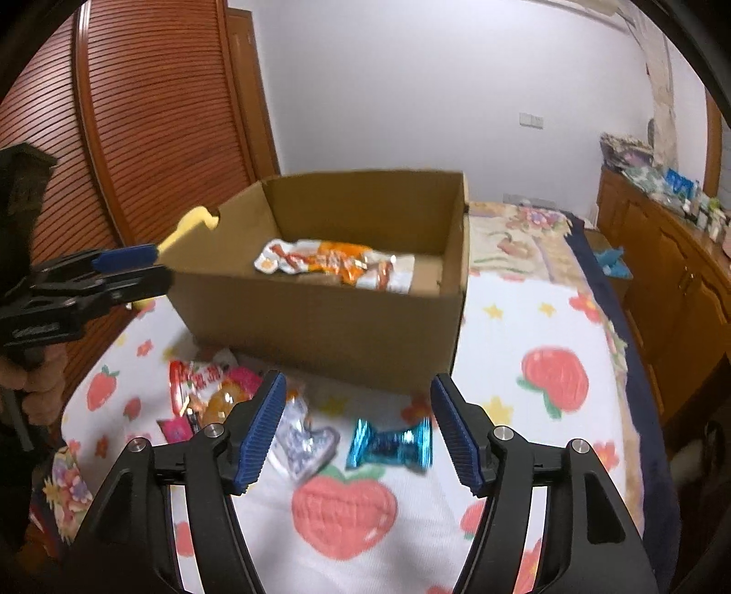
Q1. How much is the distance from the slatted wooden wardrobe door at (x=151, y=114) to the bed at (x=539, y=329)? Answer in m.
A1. 1.182 metres

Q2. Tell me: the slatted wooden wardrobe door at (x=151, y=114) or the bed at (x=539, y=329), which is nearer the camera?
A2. the bed

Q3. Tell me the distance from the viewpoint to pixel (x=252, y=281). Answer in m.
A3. 0.186 metres

